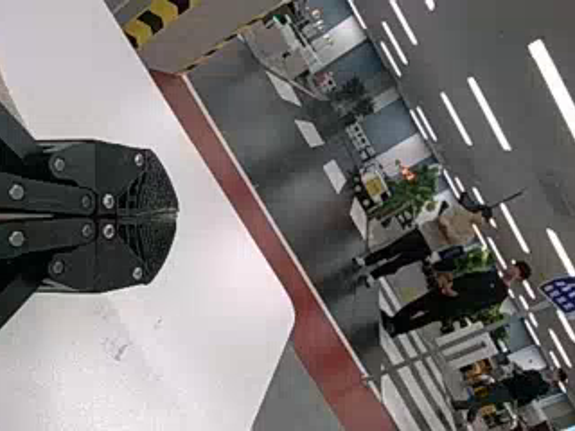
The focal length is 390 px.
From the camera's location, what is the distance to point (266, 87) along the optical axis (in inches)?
239.42

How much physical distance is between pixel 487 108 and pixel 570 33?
2893 mm

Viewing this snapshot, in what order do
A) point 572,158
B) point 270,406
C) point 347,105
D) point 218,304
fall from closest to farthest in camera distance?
point 218,304 → point 270,406 → point 572,158 → point 347,105

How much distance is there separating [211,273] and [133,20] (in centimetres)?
215.2

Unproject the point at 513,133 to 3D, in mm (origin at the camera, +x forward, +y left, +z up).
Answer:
(5341, -3201, 1161)

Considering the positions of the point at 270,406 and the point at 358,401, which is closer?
the point at 270,406

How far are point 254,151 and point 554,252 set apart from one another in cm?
567.8

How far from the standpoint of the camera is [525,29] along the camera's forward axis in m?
3.487

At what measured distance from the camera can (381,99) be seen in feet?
38.481

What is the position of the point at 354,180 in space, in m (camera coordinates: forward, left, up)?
(9.908, -1.730, 0.896)

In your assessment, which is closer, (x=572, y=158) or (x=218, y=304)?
(x=218, y=304)

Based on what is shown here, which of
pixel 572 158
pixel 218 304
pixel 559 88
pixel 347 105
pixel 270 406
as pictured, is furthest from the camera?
pixel 347 105

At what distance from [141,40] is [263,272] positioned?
210.1cm

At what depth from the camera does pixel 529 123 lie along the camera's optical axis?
4.592m

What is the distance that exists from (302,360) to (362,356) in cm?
127.0

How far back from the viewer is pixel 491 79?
500.5cm

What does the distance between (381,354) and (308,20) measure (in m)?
9.125

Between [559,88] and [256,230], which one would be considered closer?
[256,230]

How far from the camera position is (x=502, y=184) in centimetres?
736.9

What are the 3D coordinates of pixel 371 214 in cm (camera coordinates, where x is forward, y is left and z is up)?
(870.3, -188.6, 2.1)

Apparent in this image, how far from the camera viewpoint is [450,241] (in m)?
4.699

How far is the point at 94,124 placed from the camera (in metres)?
0.412

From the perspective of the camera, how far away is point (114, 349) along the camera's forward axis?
0.952 feet
